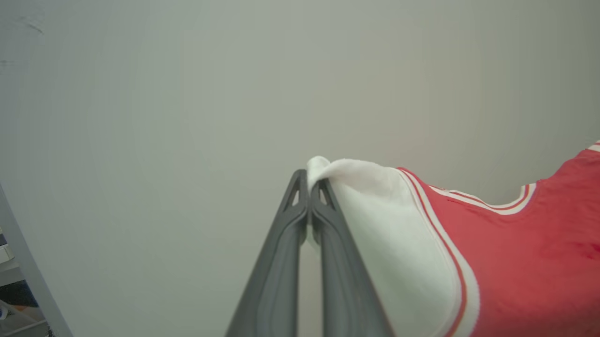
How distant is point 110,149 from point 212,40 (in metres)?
0.214

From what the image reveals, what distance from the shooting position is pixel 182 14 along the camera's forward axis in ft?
1.003

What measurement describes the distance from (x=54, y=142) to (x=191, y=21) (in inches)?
10.53

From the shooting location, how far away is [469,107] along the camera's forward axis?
34.3 cm

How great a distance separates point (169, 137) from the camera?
0.331m

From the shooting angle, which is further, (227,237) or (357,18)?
(227,237)

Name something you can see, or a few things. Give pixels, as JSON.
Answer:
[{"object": "garment", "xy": [516, 262]}, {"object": "pale grey post", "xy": [28, 271]}]

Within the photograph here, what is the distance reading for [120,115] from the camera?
1.051 feet

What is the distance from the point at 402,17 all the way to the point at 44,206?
1.913ft

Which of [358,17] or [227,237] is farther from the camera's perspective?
[227,237]

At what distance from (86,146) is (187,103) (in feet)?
0.529

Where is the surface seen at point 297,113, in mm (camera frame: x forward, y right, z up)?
(336, -4, 70)

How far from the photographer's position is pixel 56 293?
337 millimetres

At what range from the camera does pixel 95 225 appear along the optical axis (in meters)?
0.330

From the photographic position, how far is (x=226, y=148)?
34.1cm

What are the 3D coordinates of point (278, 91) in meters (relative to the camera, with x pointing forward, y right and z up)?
(0.328, -0.031, 0.101)

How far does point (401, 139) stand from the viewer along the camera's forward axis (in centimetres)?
35.1

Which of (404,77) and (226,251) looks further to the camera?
(226,251)
